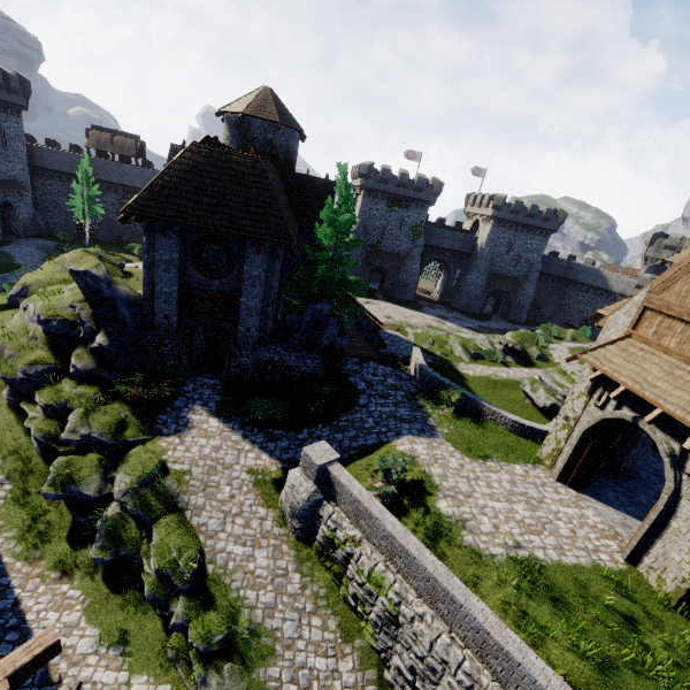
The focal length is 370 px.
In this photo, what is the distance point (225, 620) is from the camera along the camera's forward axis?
1007cm

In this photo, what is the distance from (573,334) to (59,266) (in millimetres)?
52585

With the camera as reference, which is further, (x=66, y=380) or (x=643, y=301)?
(x=66, y=380)

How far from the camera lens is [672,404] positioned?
1023 centimetres

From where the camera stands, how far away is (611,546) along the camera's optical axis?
1163 centimetres

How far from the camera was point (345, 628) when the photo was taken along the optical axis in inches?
433

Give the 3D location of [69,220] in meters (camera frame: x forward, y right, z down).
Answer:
(51.78, -38.59, -17.47)

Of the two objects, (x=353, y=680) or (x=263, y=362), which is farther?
(x=263, y=362)

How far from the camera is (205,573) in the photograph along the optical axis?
11.2 m

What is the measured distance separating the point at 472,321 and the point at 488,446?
4043 cm

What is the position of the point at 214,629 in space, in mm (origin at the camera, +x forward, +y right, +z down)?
(9847, -3568, 7782)

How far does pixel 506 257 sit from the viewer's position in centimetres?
5730

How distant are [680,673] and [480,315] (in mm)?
53041

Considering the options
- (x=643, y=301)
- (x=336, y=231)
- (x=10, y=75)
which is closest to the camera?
(x=643, y=301)

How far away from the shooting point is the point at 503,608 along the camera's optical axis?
31.1ft

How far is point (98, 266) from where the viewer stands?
16.8m

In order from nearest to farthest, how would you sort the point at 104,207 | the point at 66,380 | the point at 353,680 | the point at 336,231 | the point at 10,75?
1. the point at 353,680
2. the point at 66,380
3. the point at 336,231
4. the point at 10,75
5. the point at 104,207

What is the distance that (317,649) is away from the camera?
1045cm

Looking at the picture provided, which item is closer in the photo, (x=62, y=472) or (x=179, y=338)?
(x=62, y=472)

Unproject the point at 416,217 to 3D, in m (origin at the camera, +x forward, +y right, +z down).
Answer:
(53.61, 10.36, -18.31)

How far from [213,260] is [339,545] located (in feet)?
43.2

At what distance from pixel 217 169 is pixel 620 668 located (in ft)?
68.3

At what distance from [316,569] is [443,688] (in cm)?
474
